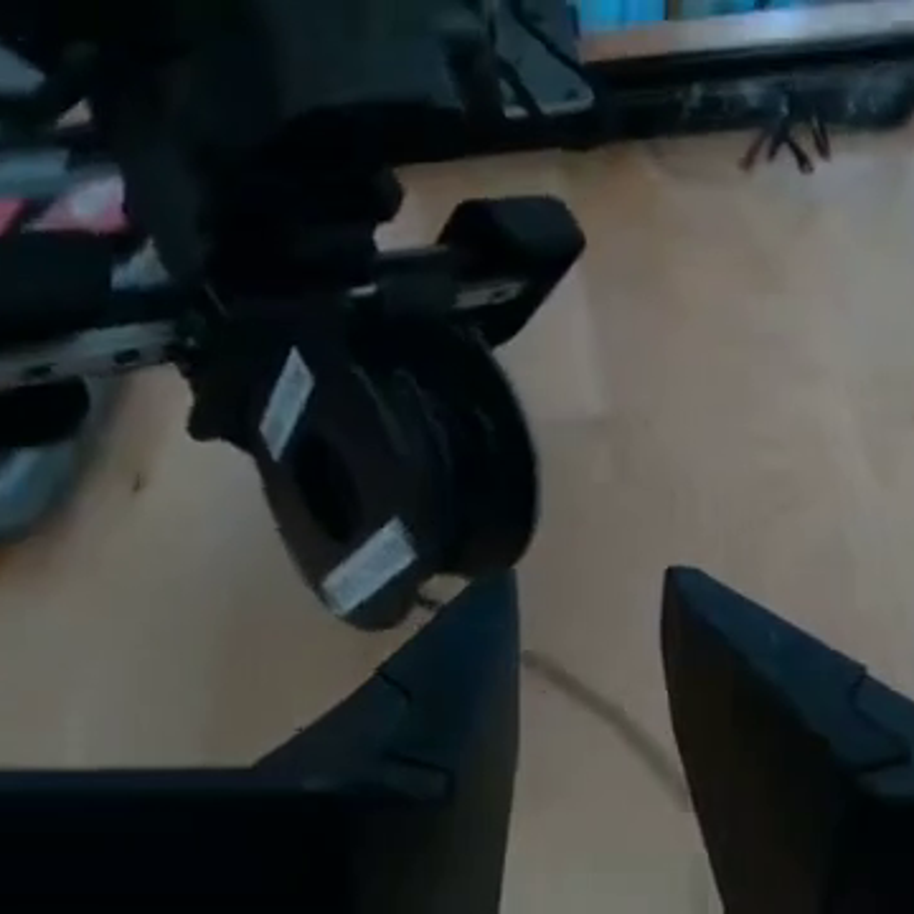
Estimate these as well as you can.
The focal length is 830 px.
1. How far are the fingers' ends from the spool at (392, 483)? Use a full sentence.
The gap from the gripper tips to the spool at (392, 483) is around 7.2 centimetres.
